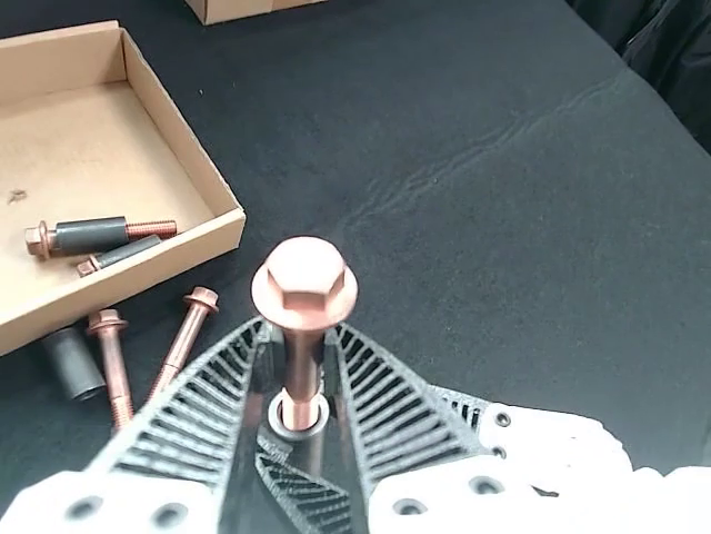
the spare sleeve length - 1.5 inches
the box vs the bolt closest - The bolt
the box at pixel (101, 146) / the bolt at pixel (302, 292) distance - 10.4 inches
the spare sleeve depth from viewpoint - 9.7 inches
